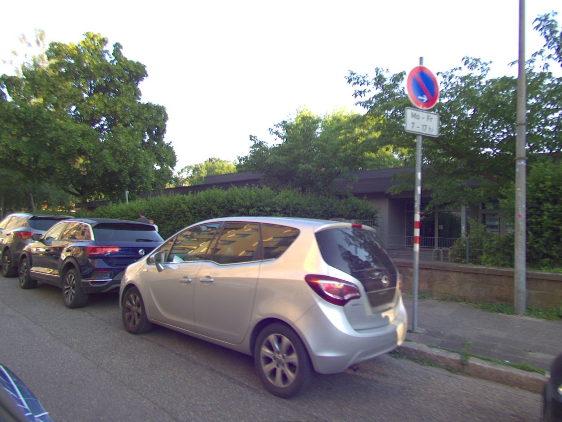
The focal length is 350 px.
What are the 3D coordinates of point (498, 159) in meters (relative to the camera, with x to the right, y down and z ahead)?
(5.51, -1.27, 8.73)

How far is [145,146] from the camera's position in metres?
23.5

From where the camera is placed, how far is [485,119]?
737cm

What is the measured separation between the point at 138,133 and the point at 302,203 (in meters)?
13.3

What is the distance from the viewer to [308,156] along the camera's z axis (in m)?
14.1

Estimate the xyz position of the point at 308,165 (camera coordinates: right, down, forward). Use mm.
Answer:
(994, -1570, 12424)

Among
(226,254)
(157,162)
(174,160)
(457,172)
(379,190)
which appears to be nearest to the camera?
(226,254)

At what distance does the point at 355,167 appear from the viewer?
14379 millimetres

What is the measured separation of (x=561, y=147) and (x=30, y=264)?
12.1 m

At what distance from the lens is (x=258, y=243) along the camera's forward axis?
350 centimetres

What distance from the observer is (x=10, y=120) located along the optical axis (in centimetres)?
1858

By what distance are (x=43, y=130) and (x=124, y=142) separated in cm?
460

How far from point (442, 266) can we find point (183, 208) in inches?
369

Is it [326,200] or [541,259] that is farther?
[326,200]

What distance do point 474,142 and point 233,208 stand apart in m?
7.19

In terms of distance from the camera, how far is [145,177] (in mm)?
19756

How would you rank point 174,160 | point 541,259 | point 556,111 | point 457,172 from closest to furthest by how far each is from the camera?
point 541,259, point 556,111, point 457,172, point 174,160

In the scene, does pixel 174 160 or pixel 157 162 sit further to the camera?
pixel 174 160

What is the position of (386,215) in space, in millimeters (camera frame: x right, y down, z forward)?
(5634, 207, 18467)

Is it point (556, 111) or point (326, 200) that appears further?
point (326, 200)

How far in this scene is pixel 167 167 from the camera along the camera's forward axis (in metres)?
25.9

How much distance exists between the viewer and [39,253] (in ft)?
23.5

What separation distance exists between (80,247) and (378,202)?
1547cm
